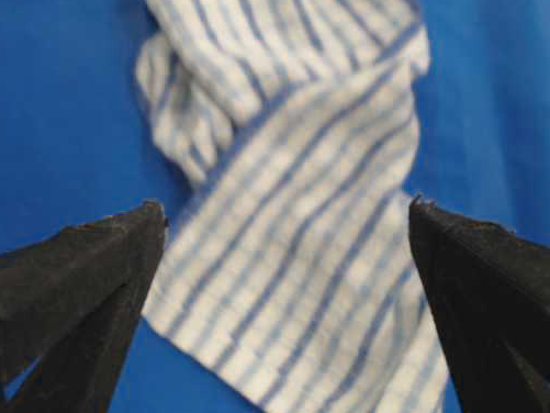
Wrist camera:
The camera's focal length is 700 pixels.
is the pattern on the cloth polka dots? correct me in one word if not stripes
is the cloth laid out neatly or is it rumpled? rumpled and partly folded over
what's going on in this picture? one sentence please a cream cloth with blue stripes lies crumpled on a blue surface, with two dark gripper fingers reaching in from either side.
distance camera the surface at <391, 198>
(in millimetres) 339 mm
